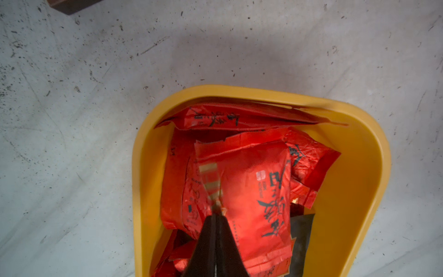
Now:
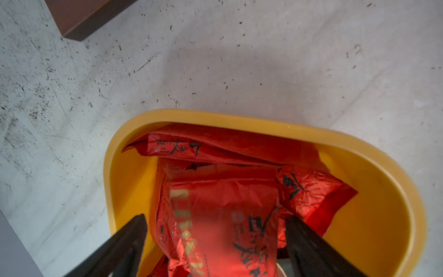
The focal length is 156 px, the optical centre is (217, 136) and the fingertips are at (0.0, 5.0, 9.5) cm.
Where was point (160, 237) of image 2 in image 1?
[190, 215]
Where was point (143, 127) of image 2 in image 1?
[181, 103]
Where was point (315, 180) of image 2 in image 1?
[312, 147]
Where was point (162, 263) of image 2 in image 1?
[173, 247]
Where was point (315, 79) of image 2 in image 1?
[305, 71]
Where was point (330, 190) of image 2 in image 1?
[322, 154]
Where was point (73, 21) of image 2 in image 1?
out of view
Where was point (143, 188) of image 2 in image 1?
[160, 172]
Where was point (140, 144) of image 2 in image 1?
[175, 119]
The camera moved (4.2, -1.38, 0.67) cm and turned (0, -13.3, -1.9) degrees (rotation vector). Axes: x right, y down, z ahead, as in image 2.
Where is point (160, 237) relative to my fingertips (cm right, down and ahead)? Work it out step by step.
In image 1: (190, 215)
Lens distortion: small
With the camera's turn undone = (190, 215) rotated by (0, 13.3, 1.9) degrees = (224, 214)
Shift in x = 224 - 160 = 64 px
Pixels from centre = 224 - 217 = 7 px
Depth = (focal length · move right - pixels from centre · move ahead) / shift = (156 · 4.2 - 7 · 0.67) / 64 = (655.2 - 4.69) / 64 = 650.51 / 64 = 10.2 cm
Right of the camera ≈ -3.7 cm
Down from the camera ≈ 6.2 cm
From the fingertips = (right, down, depth) - fingertips = (-3.7, 6.2, 10.2) - (0.0, 5.0, 9.5) = (-3.7, 1.2, 0.7) cm
Between the fingers? maybe
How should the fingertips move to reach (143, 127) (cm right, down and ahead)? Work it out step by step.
In image 1: (181, 103)
Lens distortion: small
With the camera's turn undone = (181, 103) rotated by (0, 13.3, 1.9) degrees = (219, 103)
Shift in x = 219 - 143 = 76 px
Pixels from centre = 219 - 217 = 2 px
Depth = (focal length · move right - pixels from centre · move ahead) / shift = (156 · 4.2 - 2 · 0.67) / 76 = (655.2 - 1.34) / 76 = 653.86 / 76 = 8.6 cm
Right of the camera = (x - centre x) · depth / focal length = (143 - 217) · 8.6 / 156 = -4.1 cm
Down from the camera = (y - centre y) · depth / focal length = (127 - 136) · 8.6 / 156 = -0.5 cm
From the fingertips = (right, down, depth) - fingertips = (-4.1, -0.5, 8.6) - (0.0, 5.0, 9.5) = (-4.1, -5.5, -0.9) cm
Between the fingers? no
